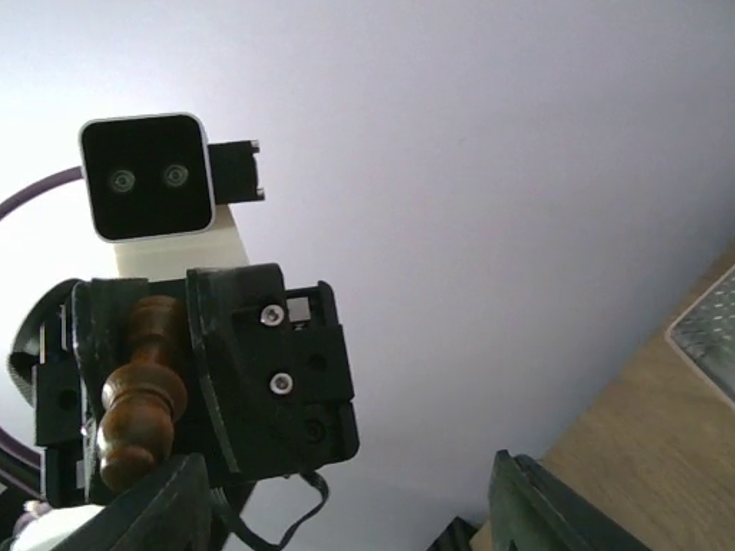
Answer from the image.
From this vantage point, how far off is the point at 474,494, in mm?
735
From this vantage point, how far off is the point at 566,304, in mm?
701
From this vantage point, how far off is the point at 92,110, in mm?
651
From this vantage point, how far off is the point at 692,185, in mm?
684
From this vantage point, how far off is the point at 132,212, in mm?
192
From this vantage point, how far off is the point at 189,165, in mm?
196
